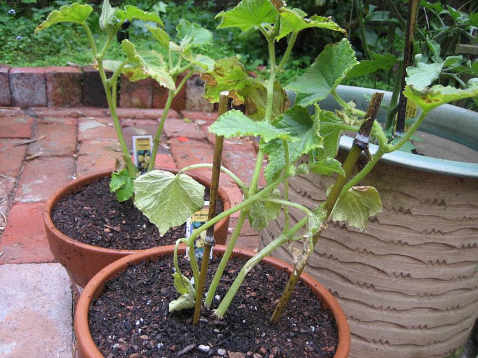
> How long would a straight line from the wooden garden stake near column 212, row 210 to the red brick near column 68, row 111 be in cm? Digits only.
128.2
> how about the wooden garden stake near column 212, row 210, is it farther than 200 cm from the camera
(Y/N)
N
> From the camera, how far is the terracotta pot near column 94, row 254 in cm? Digits only.
109.3
> Can you tell how far the plastic plant tag near column 195, row 225 is from the camera in cm? Digits only.
102.0
> Depth to the red brick near column 68, row 111, please. Measure in cm. Digits only.
206.4
